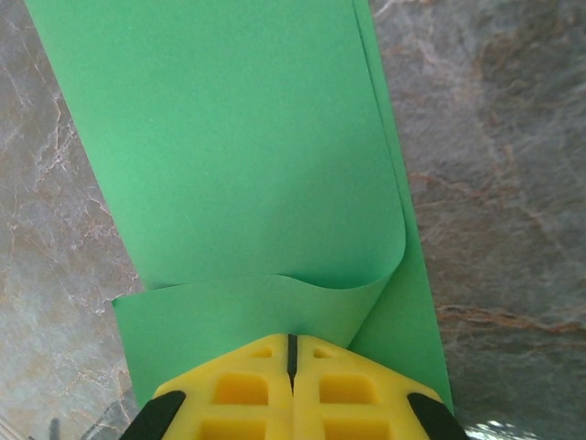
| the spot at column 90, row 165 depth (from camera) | 12.0 cm |
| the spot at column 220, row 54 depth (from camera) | 7.4 cm |
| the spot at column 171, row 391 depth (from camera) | 6.3 cm |
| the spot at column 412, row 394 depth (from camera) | 6.2 cm |
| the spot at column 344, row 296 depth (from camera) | 7.8 cm |
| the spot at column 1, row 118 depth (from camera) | 14.6 cm |
